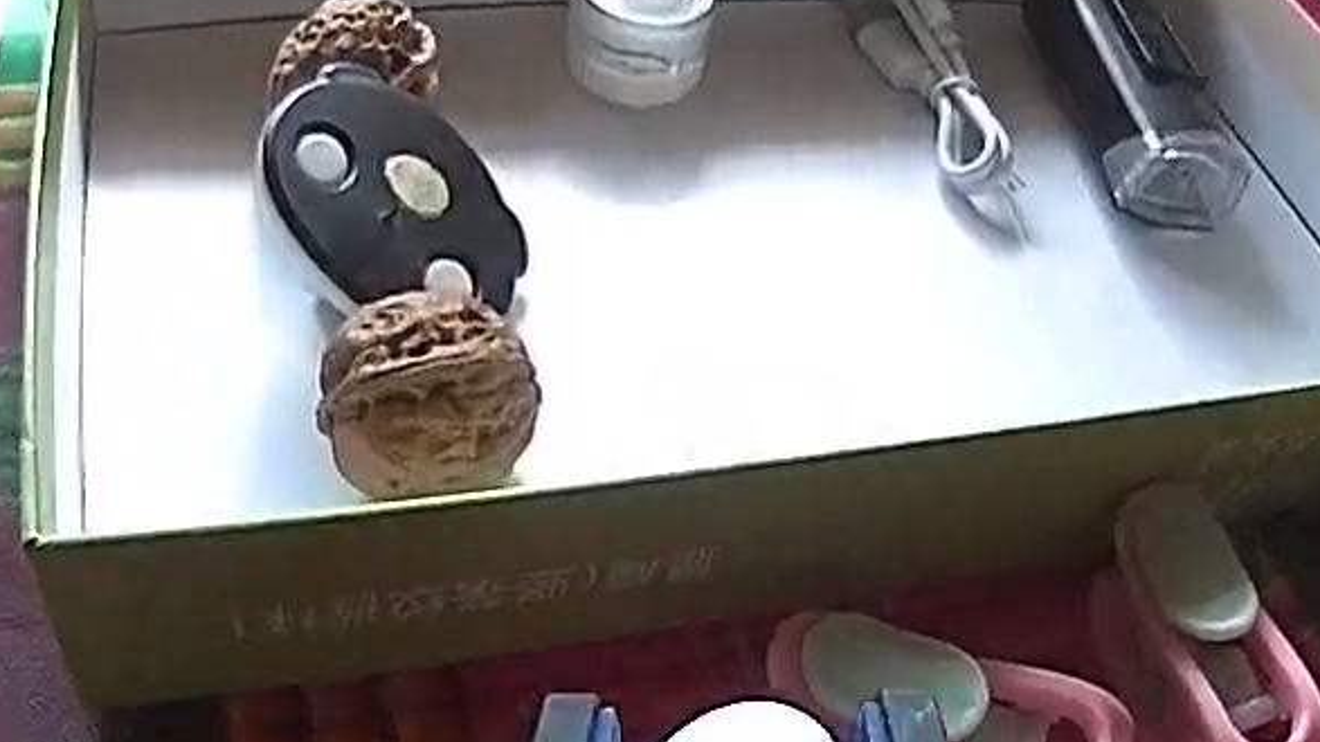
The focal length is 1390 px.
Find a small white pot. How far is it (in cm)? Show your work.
Pixel: (639, 32)
Edges: (567, 41), (706, 44)
Apparent size = √((706 - 567)² + (44 - 41)²) = 139 px
True size ≈ 2.5 cm
Depth = focal length × true size / apparent size = 1390 × 2.5 / 139 = 25.0 cm
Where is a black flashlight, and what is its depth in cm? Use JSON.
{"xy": [1132, 129], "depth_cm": 25.3}
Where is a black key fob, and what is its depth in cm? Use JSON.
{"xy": [390, 196], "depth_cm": 19.4}
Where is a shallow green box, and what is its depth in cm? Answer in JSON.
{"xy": [504, 596], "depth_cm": 16.0}
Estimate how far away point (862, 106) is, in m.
0.266
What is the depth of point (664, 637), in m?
0.181
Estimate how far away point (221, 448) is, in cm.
18.4
